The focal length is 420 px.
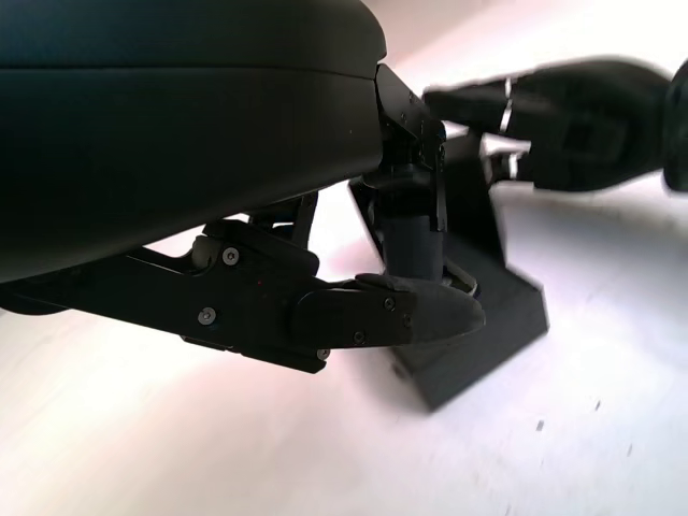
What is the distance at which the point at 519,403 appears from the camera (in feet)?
0.756

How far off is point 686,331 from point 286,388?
0.238 metres

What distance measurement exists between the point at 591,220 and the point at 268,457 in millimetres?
266

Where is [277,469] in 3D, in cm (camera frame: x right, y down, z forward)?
(-4.0, 13.2, 25.8)

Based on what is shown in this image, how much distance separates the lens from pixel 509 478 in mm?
210

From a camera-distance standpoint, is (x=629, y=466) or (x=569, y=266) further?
(x=569, y=266)

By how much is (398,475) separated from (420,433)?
2.6cm

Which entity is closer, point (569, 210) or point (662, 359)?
point (662, 359)

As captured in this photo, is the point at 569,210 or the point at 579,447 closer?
the point at 579,447

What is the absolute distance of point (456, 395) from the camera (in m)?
0.242

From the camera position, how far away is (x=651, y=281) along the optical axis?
0.804 ft

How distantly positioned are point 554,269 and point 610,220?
0.053 meters

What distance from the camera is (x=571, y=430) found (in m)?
0.213

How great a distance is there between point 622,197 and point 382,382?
0.684 feet

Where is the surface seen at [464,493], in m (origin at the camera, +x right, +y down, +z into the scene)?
(0.062, 0.122, 0.213)

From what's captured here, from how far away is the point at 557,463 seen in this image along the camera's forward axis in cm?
20.6

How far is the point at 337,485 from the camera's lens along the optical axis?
24.0 cm

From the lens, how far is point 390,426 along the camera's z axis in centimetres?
24.9

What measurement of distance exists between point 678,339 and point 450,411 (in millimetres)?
126

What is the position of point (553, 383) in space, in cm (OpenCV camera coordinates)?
(11.5, 7.1, 23.1)

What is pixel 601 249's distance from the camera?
27.0 cm
